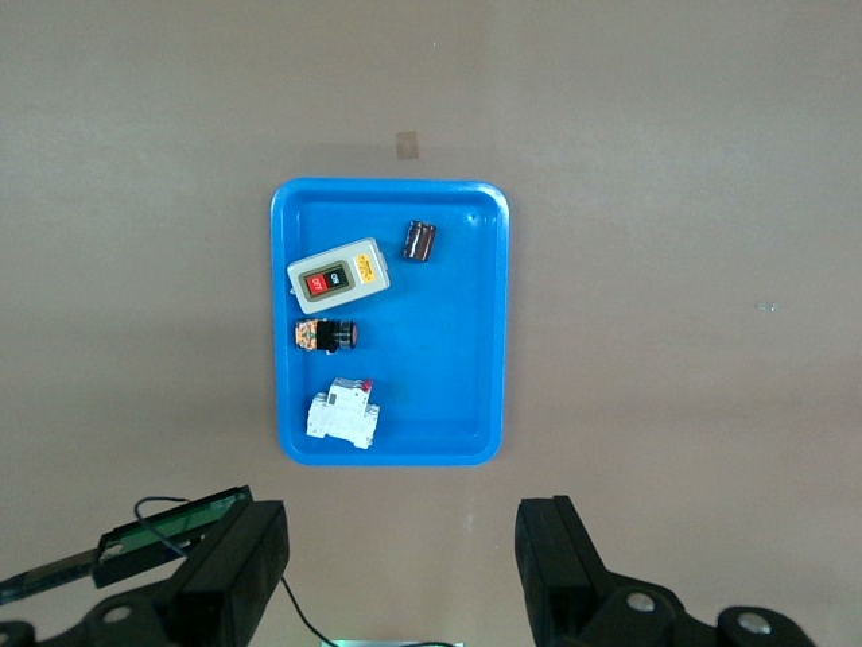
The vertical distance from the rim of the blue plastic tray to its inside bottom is 3.1 cm.
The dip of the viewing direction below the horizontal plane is 80°.
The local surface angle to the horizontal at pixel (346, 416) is 8°.
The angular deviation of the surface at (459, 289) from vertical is 90°.
